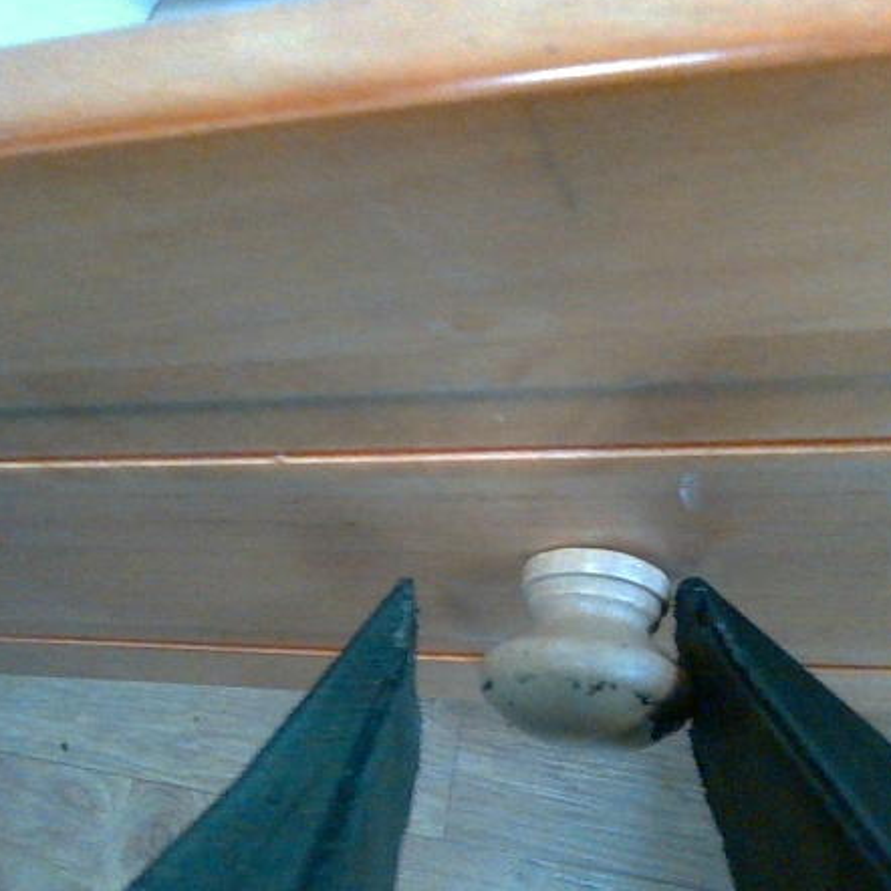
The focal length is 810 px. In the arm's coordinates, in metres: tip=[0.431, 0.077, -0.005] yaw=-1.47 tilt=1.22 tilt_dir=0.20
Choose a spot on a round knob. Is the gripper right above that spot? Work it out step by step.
Round knob: at (585, 674)
Spot straight below the gripper: (532, 596)
Offset right in the picture ≈ 0.007 m
Offset up in the picture ≈ -0.013 m
Picture right, in the arm's axes = (cos(yaw), sin(yaw)) = (cos(-1.47), sin(-1.47)) = (0.101, -0.995)
Picture up, in the arm's axes = (-sin(yaw), cos(yaw)) = (0.995, 0.101)
Move = offset right · picture right + offset up · picture up = 0.007 · (0.101, -0.995) + (-0.013) · (0.995, 0.101) = (-0.012, -0.008) m
Goal = tip + move = (0.431, 0.077) + (-0.012, -0.008) = (0.419, 0.069) m
Length of the move = √((-0.012)² + (-0.008)²) = 0.014 m
Lined up (within 0.02 m)? 0.014 < 0.02, so yes
